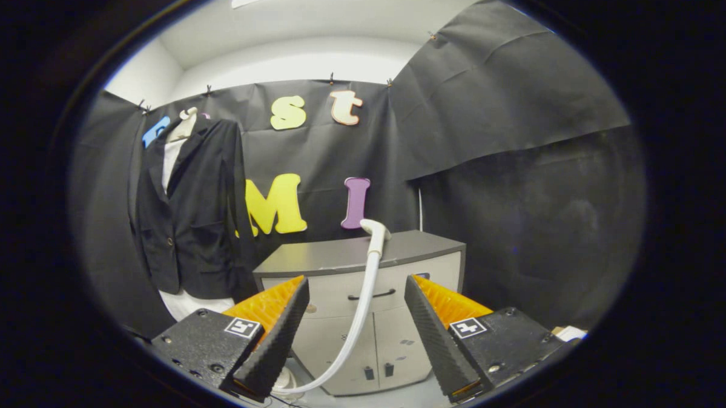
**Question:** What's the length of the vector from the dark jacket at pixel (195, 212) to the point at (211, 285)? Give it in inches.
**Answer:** About 9.2 inches.

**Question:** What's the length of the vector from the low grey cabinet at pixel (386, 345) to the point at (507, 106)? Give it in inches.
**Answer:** About 35.0 inches.

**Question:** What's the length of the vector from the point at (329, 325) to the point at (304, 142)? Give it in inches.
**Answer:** About 36.4 inches.

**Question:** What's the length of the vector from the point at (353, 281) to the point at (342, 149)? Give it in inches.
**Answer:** About 30.7 inches.

